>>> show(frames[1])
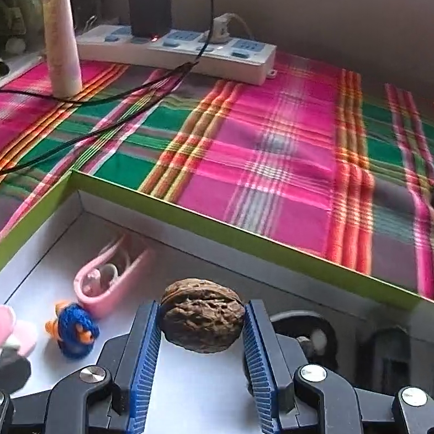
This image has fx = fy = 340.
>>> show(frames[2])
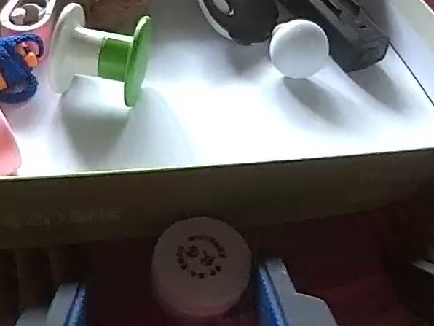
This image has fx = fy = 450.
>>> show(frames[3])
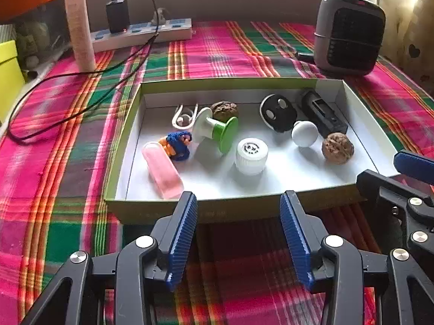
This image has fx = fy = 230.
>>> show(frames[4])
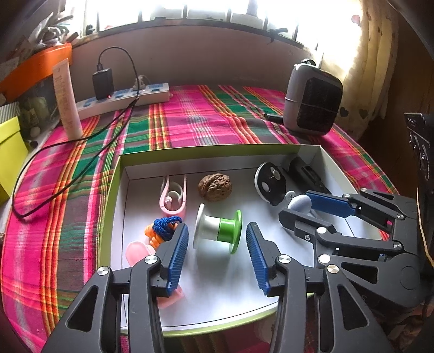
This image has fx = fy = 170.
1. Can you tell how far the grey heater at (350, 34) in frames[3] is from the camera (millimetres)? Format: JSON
{"answer_mm": 295}
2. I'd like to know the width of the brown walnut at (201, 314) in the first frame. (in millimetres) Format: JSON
{"answer_mm": 28}
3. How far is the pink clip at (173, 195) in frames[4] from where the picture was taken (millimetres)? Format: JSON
{"answer_mm": 139}
